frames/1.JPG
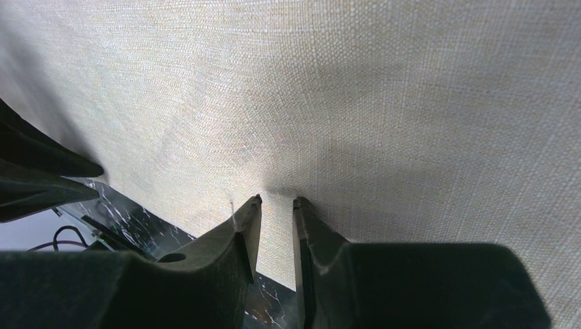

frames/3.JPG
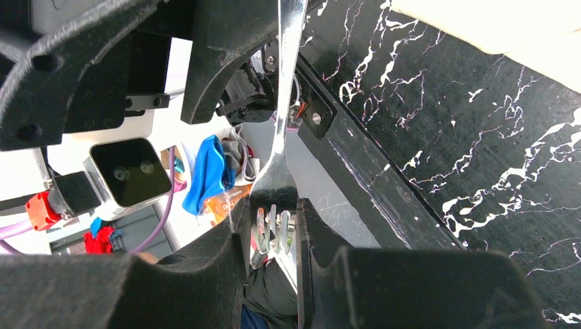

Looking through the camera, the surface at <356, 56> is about 38.3 cm away.
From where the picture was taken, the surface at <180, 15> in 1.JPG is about 11.7 cm away.
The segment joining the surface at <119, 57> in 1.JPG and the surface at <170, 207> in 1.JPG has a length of 13.2 cm.
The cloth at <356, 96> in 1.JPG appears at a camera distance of 9.9 cm.
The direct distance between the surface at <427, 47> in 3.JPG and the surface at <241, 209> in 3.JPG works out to 27.9 cm.
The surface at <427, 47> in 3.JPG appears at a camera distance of 30.3 cm.
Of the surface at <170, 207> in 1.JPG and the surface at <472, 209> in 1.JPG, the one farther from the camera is the surface at <170, 207> in 1.JPG.
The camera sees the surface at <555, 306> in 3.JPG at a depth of 28.2 cm.
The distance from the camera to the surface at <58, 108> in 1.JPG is 26.2 cm.
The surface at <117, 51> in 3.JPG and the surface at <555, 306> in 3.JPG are 40.9 cm apart.
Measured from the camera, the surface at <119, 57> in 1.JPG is 15.7 cm away.
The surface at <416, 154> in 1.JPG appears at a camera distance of 10.0 cm.
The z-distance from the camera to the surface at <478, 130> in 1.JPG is 8.5 cm.
